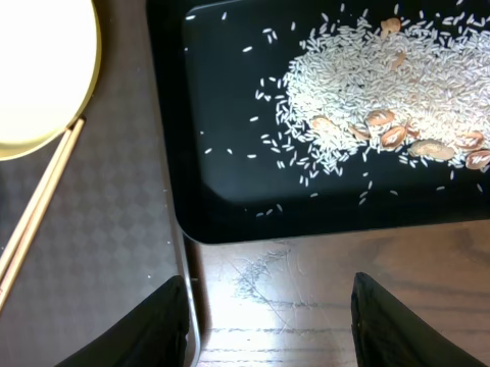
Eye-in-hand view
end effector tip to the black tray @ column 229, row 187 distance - 0.172 m
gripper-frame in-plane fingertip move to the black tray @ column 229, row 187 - 0.028 m to the left, 0.041 m down
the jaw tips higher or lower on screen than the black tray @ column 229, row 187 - lower
